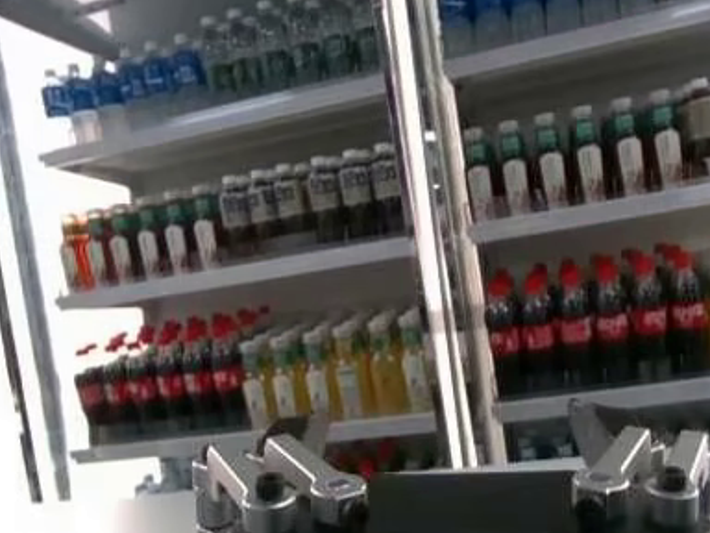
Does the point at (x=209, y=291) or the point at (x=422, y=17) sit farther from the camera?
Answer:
point at (x=209, y=291)
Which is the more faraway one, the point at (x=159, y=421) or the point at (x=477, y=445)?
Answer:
point at (x=159, y=421)
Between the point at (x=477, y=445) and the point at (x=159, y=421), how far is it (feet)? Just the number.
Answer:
2.4
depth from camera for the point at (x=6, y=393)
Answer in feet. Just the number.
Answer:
7.8
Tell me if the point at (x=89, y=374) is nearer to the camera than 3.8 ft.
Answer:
no
